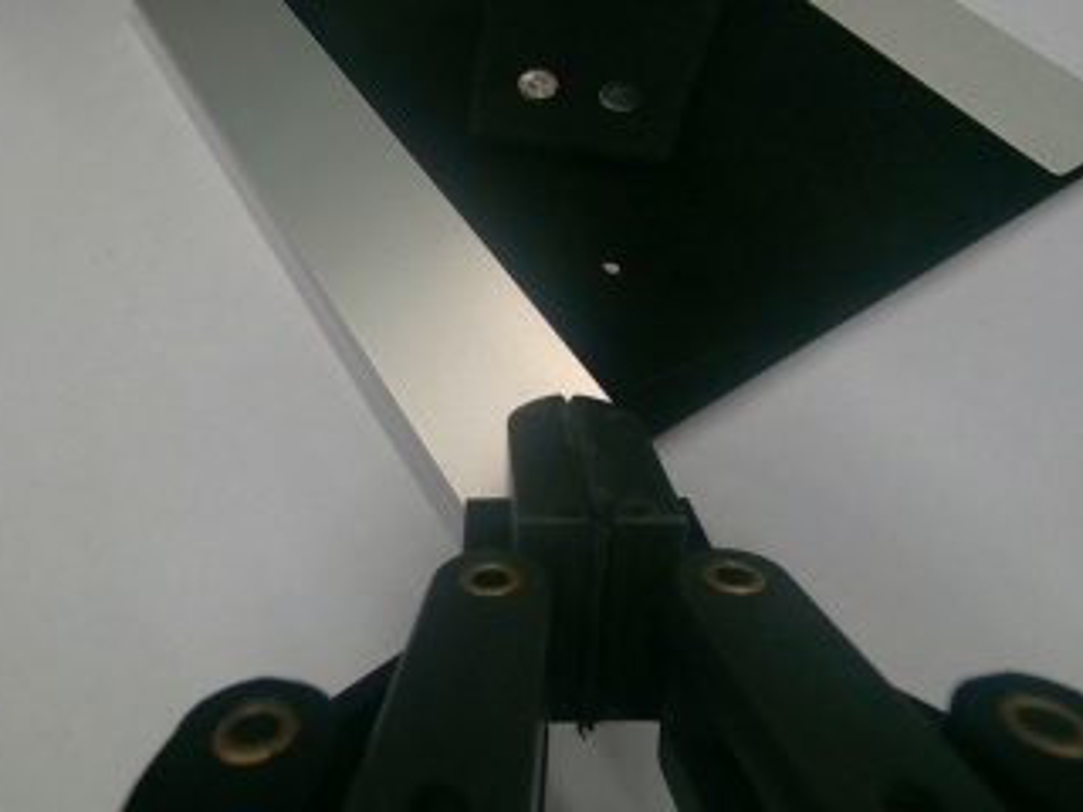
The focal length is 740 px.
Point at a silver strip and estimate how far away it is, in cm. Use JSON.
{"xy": [363, 238], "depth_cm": 12.5}
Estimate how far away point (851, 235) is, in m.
0.136
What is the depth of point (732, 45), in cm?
16.2
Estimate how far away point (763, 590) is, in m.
0.063
